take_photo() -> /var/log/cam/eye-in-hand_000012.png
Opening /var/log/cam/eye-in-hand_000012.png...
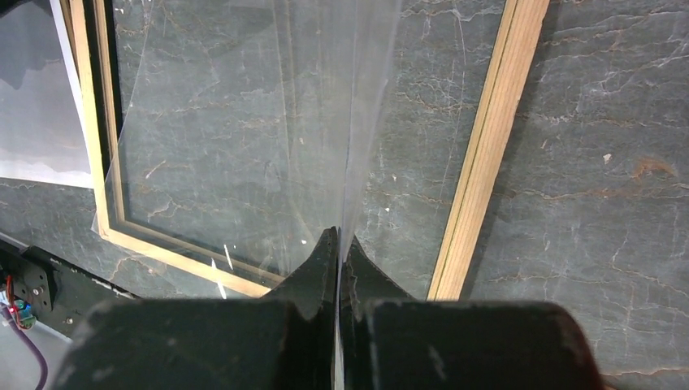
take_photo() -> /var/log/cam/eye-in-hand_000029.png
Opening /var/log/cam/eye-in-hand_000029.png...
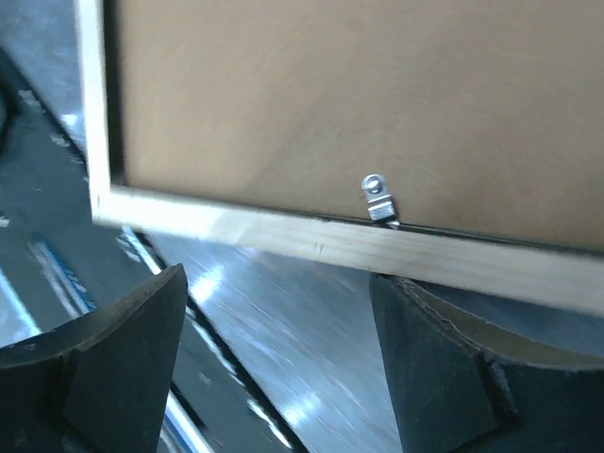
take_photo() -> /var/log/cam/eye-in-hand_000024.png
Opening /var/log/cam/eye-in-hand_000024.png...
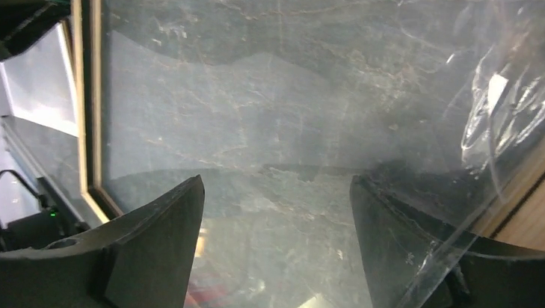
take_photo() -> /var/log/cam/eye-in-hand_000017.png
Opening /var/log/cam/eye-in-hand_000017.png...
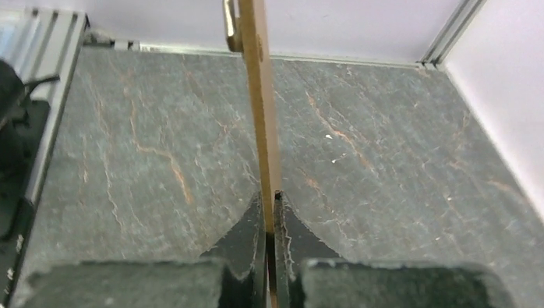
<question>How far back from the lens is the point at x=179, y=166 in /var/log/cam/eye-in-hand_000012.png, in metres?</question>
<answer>around 0.308 metres</answer>
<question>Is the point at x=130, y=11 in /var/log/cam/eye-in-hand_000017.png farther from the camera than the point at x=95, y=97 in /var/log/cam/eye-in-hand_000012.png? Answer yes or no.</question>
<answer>yes</answer>
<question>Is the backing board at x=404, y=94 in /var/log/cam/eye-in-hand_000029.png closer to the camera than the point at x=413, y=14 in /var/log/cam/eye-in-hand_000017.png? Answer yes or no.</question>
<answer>yes</answer>
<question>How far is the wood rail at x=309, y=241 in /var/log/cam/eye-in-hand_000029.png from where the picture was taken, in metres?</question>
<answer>around 0.152 metres</answer>
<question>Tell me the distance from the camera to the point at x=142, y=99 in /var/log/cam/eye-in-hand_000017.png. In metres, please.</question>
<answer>around 0.504 metres</answer>
